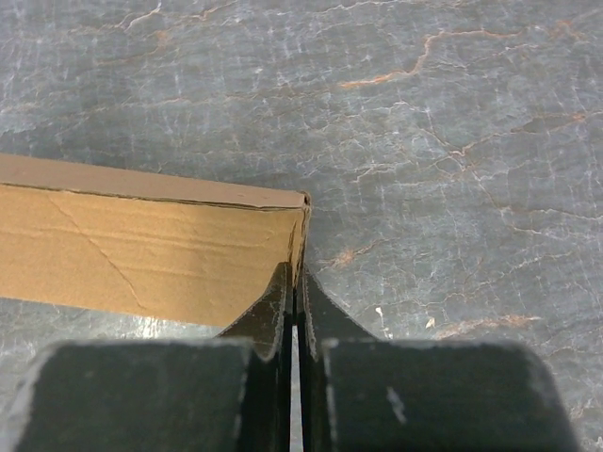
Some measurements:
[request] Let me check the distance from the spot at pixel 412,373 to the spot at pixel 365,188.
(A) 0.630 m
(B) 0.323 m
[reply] B
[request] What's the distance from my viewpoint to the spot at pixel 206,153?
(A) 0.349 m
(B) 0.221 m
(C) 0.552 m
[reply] A
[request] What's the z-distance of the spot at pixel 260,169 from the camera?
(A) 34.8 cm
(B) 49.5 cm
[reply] A
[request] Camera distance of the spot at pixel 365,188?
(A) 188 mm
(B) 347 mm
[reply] B
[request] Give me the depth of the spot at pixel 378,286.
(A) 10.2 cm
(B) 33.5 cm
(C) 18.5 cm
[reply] B
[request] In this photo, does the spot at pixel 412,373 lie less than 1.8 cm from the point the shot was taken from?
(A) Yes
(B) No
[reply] B
